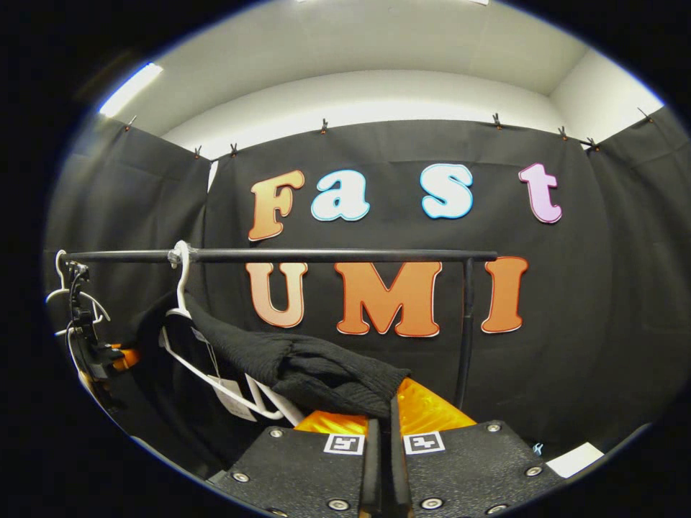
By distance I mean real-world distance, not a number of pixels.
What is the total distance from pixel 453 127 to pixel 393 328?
1003mm

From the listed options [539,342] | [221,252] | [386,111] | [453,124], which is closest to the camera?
[221,252]

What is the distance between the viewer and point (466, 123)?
0.767 m

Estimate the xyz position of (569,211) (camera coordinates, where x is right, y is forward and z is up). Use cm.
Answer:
(89.2, 57.0, 23.3)

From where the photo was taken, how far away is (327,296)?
0.853 m

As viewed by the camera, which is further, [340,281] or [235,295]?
[235,295]

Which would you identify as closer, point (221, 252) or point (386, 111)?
point (221, 252)

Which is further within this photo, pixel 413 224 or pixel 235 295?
pixel 235 295

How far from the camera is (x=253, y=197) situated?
3.434 ft

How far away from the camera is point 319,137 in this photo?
0.981m

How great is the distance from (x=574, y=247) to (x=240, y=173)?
1657 millimetres

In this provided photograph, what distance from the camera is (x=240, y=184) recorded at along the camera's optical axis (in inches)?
43.14

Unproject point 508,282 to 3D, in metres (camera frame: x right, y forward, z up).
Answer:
(0.566, 0.652, -0.092)

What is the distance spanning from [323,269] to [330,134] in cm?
73.5

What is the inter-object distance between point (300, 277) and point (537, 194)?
102.5 centimetres

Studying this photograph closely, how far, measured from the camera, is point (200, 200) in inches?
44.93

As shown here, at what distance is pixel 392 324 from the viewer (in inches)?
30.01

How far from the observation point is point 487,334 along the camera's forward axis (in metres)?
0.657

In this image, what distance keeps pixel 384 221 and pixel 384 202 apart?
0.086 metres

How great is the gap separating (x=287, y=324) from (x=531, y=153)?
1.355 metres

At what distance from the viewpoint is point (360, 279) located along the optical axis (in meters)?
0.804

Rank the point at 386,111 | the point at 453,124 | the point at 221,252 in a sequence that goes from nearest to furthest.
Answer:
the point at 221,252
the point at 453,124
the point at 386,111

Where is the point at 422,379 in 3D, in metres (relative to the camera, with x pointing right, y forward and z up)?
(0.270, 0.710, -0.513)
